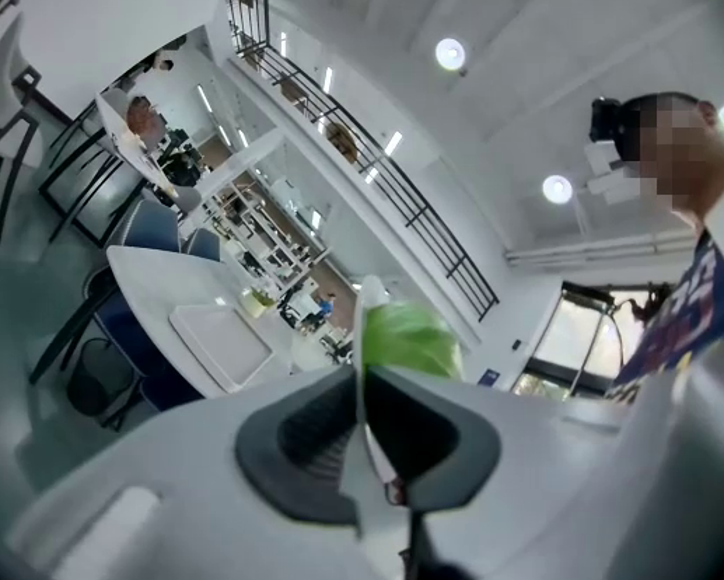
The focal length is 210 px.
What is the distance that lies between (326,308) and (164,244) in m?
5.882

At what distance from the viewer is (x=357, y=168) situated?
371.1cm

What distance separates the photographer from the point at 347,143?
3.497 m

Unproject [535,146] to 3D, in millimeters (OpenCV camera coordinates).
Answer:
(3620, -2812, 3021)

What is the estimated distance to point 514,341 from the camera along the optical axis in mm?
3442

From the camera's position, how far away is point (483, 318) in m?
4.402

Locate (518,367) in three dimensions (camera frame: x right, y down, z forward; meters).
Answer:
(2.664, 1.391, 3.116)

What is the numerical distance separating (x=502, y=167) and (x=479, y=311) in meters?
3.439

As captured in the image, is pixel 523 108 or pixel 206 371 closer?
pixel 206 371

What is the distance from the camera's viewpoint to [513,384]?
3085 mm

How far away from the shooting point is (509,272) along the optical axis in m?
4.657

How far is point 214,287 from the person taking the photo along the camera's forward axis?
2.727 feet

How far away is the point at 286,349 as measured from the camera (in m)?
1.080

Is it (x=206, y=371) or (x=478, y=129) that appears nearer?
(x=206, y=371)

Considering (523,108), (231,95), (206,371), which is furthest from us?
(231,95)

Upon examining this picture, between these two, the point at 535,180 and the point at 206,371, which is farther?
the point at 535,180

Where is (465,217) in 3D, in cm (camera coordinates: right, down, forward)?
(236.6, -159.0, 435.0)

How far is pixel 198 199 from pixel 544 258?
5.992m

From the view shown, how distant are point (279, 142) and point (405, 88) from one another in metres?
3.173

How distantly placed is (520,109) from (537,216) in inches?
101.58

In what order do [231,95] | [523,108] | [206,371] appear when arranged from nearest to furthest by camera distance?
[206,371] < [523,108] < [231,95]

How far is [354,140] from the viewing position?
3582mm

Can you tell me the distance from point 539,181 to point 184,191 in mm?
6274
